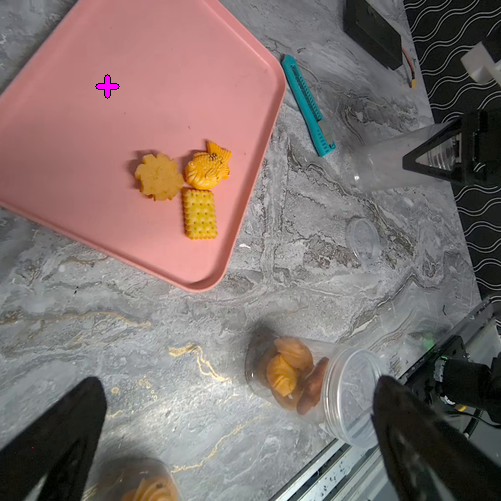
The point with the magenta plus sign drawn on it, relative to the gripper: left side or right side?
Left
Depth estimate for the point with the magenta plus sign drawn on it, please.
Approx. 256 mm
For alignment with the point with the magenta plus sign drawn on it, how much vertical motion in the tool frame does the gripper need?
Up by 87 mm
